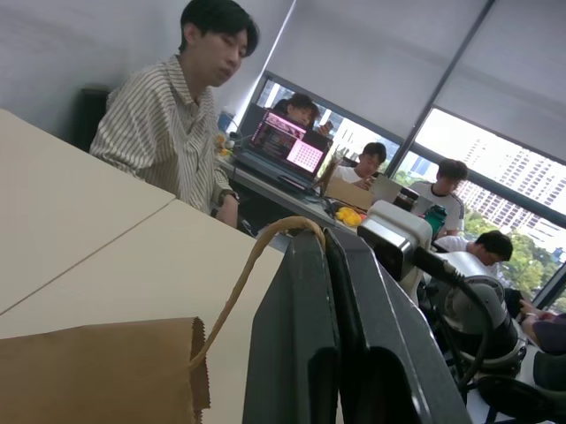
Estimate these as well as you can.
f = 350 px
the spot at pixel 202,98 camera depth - 96.2 cm
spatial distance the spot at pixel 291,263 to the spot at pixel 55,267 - 37.5 cm
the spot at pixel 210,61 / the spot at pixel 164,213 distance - 48.7 cm
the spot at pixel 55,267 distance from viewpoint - 35.9 cm
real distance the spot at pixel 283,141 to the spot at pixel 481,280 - 114.7 cm
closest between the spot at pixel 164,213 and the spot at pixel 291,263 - the spot at pixel 291,263
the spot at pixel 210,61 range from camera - 88.4 cm
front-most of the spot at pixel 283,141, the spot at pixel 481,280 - the spot at pixel 481,280
